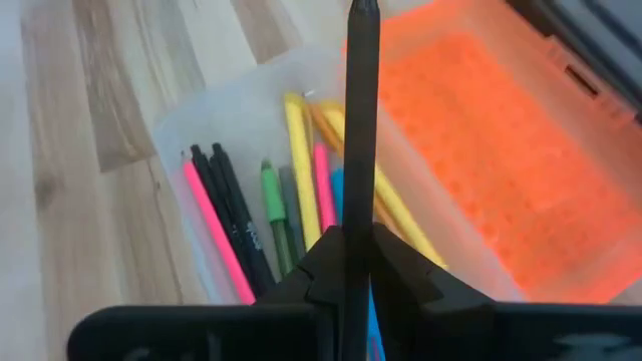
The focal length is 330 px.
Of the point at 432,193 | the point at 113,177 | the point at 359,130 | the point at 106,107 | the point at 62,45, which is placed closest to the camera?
the point at 359,130

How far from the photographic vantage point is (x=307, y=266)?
0.076m

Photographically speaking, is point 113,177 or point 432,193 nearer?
point 432,193

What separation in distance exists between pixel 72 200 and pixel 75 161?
2.9 centimetres

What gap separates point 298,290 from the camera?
6.4 cm

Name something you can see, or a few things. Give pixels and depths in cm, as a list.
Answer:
- black pen (362, 119): 9.5 cm

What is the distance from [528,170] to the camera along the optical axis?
0.223m

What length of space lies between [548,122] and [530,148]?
1.10 inches

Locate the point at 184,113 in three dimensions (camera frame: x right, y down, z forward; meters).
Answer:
(-0.103, -0.052, 0.245)

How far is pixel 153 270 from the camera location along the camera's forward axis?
0.659 ft

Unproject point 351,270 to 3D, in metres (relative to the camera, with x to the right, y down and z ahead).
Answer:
(0.009, 0.026, 0.097)

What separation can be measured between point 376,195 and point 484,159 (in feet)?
0.279

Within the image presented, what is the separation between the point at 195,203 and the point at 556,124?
26.1 centimetres

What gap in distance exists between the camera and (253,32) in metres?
0.277

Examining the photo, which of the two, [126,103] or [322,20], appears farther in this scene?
[322,20]

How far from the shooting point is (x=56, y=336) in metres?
0.186

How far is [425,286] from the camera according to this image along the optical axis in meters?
0.066

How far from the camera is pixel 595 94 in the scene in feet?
0.719
